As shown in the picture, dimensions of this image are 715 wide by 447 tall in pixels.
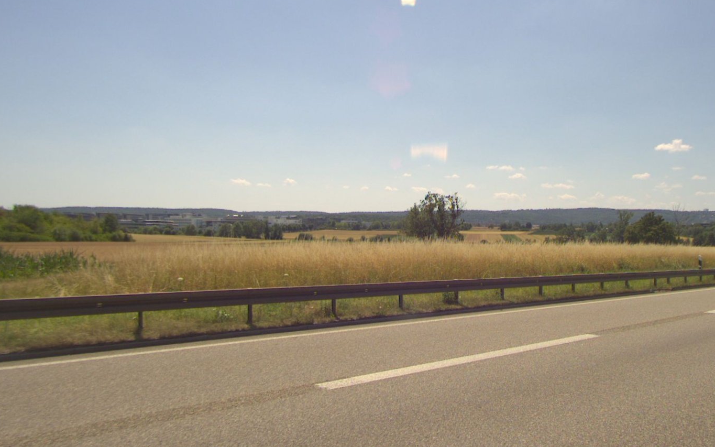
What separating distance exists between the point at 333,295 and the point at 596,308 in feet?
24.3

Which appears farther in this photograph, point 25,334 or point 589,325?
point 589,325

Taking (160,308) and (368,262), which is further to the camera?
(368,262)

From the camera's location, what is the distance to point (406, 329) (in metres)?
10.1

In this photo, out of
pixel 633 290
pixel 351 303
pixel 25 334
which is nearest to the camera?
pixel 25 334

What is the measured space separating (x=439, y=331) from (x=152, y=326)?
516 cm

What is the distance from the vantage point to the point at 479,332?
377 inches

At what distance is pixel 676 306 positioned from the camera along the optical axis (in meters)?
13.8

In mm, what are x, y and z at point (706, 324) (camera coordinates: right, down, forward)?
(7534, 2087, 10562)

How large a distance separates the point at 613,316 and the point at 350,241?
29.5ft

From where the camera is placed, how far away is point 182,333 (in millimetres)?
9081

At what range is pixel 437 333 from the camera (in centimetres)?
955

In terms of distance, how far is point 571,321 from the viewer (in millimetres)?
10978

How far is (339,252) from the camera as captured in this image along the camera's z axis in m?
16.1

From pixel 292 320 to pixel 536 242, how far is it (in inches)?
735

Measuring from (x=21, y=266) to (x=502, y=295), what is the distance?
18655 millimetres

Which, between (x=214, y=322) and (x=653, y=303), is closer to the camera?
(x=214, y=322)

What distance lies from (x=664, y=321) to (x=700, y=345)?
3059 mm

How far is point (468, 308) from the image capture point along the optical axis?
13168 mm

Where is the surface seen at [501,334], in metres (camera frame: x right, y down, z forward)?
(2.65, 1.96, 9.29)

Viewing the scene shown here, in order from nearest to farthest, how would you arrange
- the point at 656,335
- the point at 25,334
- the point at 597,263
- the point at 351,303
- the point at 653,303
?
the point at 25,334 < the point at 656,335 < the point at 351,303 < the point at 653,303 < the point at 597,263

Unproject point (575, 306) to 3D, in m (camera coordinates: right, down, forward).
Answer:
(6.12, 2.23, 14.04)

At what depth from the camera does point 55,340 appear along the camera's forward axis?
8.13 metres
